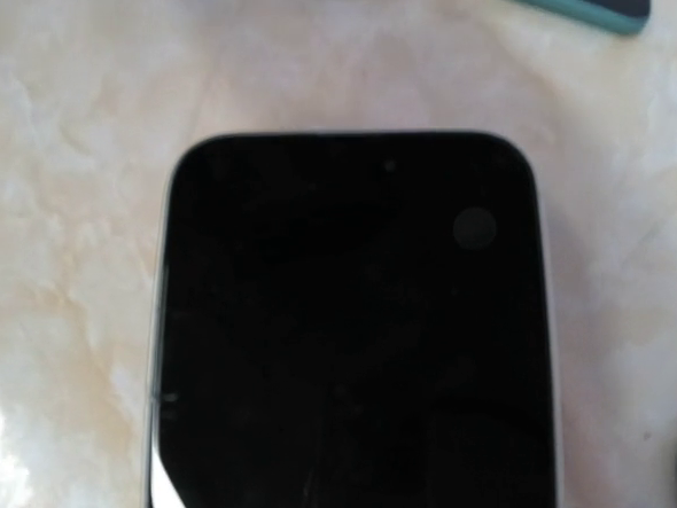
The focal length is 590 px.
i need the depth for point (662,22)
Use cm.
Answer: 21.9 centimetres
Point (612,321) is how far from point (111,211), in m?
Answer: 0.154 metres
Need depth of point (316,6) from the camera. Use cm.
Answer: 21.2 centimetres
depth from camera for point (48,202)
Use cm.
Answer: 17.3 centimetres
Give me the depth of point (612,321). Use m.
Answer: 0.162 metres
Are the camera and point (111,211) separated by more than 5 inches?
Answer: yes
